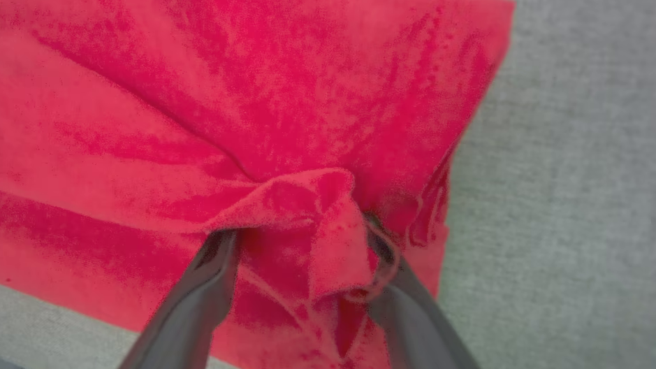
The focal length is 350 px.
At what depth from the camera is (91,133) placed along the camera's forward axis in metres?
0.109

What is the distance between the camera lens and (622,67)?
106mm

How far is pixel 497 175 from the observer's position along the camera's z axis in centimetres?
10.9

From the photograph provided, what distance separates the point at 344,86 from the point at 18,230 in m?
0.133

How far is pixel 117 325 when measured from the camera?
0.116m

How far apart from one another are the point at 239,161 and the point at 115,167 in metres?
0.043

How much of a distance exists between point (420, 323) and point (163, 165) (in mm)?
90

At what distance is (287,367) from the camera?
112mm

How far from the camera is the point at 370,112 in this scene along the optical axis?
102 millimetres

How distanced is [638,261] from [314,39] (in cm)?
11.8

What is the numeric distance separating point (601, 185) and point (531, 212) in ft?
0.069

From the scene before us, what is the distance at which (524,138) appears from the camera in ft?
0.354

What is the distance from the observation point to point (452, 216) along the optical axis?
0.362 feet

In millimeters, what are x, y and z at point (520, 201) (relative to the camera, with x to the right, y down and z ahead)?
(58, 5, 109)

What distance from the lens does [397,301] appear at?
0.079 metres

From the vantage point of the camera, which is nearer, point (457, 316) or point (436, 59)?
point (436, 59)

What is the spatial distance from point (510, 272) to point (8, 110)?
0.180 meters

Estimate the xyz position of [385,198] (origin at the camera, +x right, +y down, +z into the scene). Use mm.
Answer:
(17, 4, 101)

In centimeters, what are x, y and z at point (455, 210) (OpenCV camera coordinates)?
(3.9, 0.8, 11.0)
